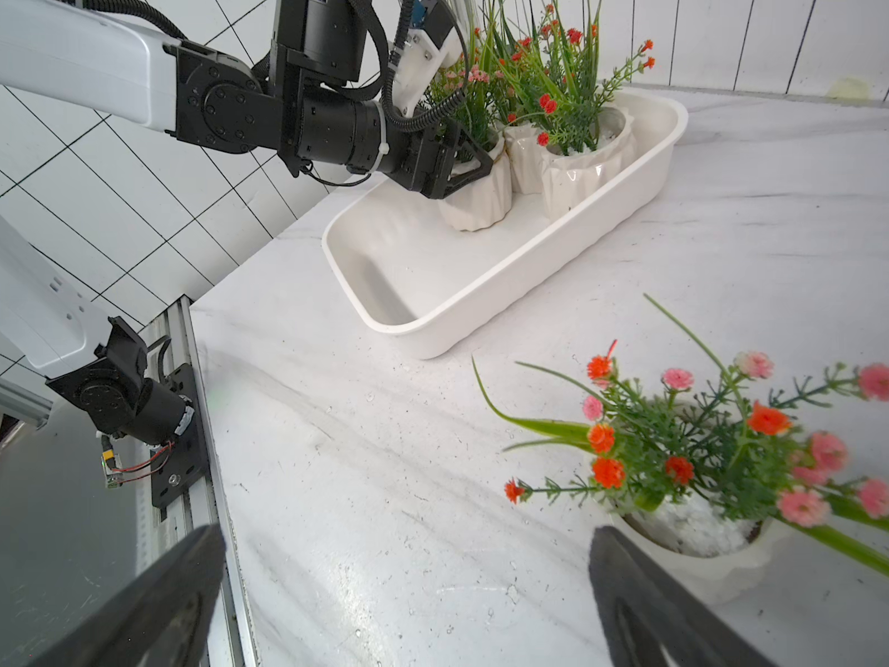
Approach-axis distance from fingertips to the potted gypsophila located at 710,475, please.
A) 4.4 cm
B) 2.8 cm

A

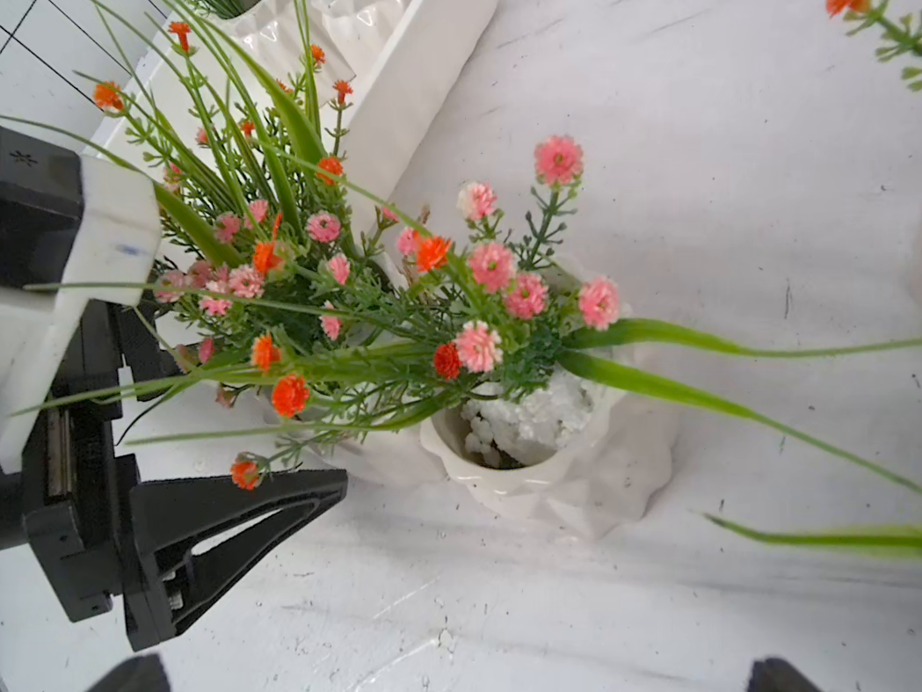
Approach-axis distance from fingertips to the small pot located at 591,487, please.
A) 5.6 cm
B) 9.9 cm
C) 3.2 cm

B

